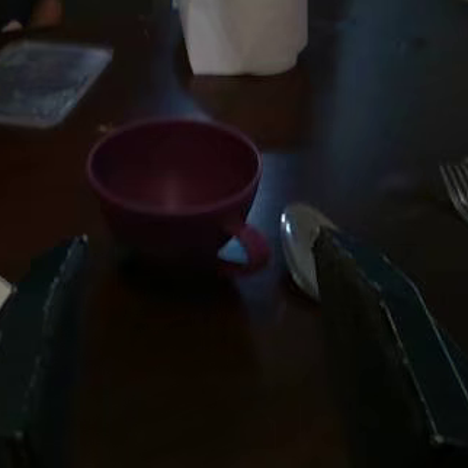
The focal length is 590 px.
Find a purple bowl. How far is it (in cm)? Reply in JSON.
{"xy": [173, 183], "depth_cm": 35.8}
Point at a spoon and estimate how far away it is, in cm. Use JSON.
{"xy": [303, 221], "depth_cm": 33.6}
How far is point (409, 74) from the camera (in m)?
0.547
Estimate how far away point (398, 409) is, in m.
0.072
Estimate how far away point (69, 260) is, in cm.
9.6
